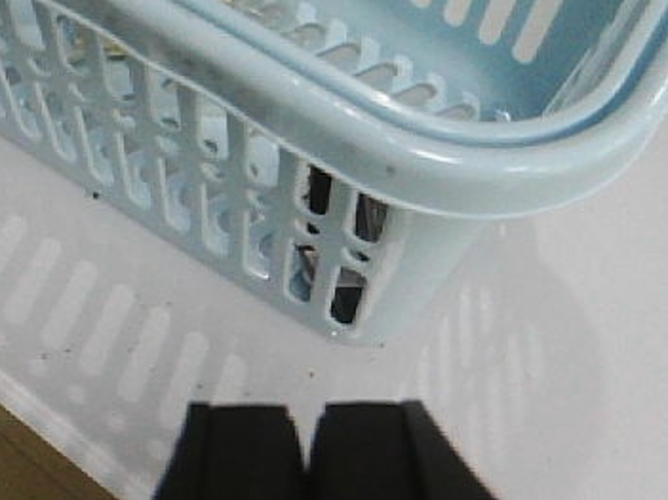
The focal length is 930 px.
Kindly provide the distance between the spot at x=392, y=56 and the spot at x=25, y=166.
Options: 19 cm | 34 cm
19 cm
Which is the more distant of the spot at x=196, y=4 and the spot at x=318, y=462?
Options: the spot at x=196, y=4 | the spot at x=318, y=462
the spot at x=196, y=4
What's the depth of the spot at x=392, y=56 in this frame?
Options: 47 cm | 177 cm | 91 cm
47 cm
